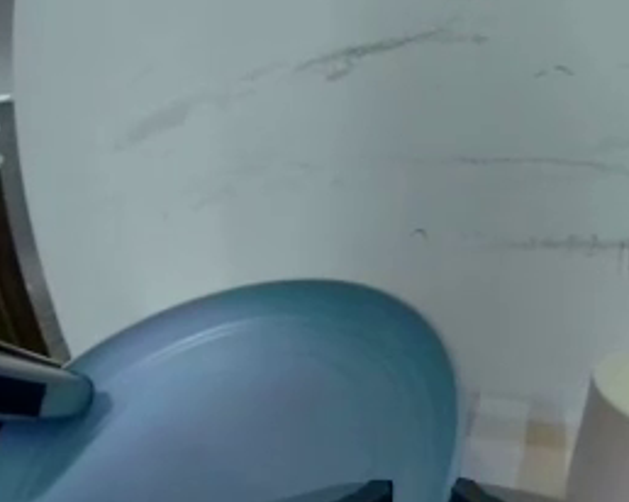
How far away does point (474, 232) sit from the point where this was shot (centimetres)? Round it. 25 centimetres
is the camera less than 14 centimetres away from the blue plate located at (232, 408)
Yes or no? no
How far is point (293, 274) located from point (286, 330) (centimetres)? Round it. 16 centimetres
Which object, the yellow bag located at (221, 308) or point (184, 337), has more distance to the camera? can't see any yellow bag
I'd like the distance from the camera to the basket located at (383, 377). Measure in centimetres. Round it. not found
